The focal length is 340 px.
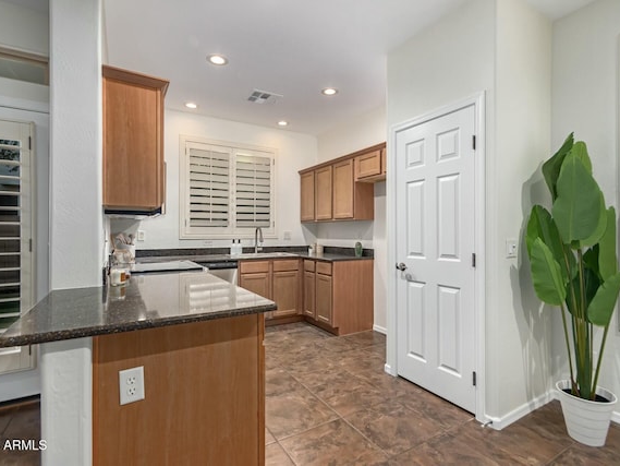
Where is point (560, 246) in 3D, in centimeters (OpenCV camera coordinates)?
(160, 8, 215)

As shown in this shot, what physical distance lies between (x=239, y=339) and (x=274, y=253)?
3.58m

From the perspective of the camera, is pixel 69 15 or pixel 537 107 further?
pixel 537 107

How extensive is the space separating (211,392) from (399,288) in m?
1.88

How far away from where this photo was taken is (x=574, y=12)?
7.94ft

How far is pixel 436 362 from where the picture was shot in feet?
8.49

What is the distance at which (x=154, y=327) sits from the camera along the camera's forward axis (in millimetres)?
1336

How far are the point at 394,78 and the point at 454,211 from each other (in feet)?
4.40

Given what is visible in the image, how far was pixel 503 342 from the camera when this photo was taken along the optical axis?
2.24 metres

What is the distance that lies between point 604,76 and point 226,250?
433 centimetres

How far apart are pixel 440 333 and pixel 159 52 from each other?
3329 millimetres

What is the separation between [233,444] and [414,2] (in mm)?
2879

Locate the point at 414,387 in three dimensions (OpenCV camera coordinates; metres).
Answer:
(0.84, 1.24, 2.73)

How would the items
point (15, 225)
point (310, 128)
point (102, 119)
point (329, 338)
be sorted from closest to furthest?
point (102, 119), point (15, 225), point (329, 338), point (310, 128)

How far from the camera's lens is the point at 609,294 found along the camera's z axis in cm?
190

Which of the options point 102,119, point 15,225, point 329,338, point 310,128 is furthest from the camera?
point 310,128

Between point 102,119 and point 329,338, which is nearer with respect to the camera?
point 102,119

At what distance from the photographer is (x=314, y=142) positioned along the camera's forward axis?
564cm

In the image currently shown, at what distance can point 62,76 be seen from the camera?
68.4 inches

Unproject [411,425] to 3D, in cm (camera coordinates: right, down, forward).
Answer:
(66, 125, 221)

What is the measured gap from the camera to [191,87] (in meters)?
3.79

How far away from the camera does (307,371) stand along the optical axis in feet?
10.1

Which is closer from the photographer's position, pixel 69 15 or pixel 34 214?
pixel 69 15
